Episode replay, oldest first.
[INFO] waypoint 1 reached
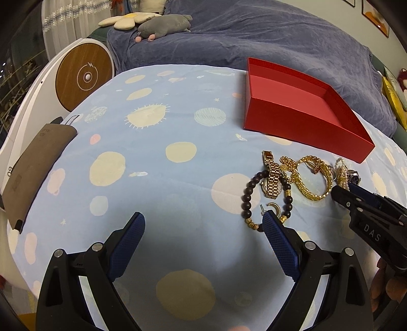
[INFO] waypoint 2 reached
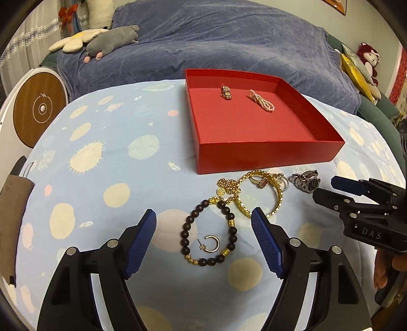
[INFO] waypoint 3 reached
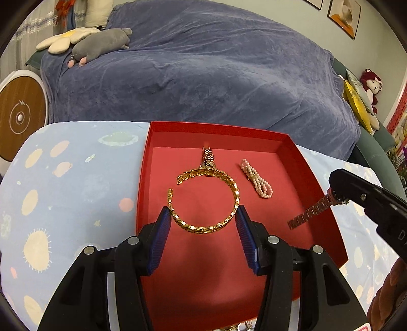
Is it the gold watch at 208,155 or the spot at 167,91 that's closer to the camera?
gold watch at 208,155
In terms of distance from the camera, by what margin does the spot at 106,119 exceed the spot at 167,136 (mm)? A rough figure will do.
452
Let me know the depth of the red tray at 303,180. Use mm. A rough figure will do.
221
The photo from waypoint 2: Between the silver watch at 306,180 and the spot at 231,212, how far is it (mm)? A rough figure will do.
108
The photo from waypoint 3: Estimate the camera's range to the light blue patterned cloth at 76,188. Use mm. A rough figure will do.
166
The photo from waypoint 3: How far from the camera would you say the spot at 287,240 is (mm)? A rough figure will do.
178
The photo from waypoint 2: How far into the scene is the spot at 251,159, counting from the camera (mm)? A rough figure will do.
174
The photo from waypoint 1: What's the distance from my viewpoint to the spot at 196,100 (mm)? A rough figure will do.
245
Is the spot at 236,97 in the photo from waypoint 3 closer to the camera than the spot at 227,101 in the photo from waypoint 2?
No.
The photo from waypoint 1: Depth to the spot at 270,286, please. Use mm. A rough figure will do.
96
